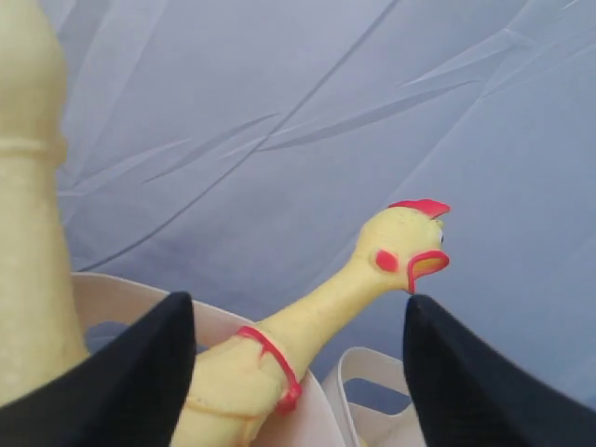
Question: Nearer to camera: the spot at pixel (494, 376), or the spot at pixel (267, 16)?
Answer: The spot at pixel (494, 376)

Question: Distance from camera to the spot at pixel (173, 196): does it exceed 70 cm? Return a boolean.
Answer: False

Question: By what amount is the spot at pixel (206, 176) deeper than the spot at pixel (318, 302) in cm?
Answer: About 13.6 cm

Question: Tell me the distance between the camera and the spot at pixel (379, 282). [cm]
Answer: About 28.2 cm

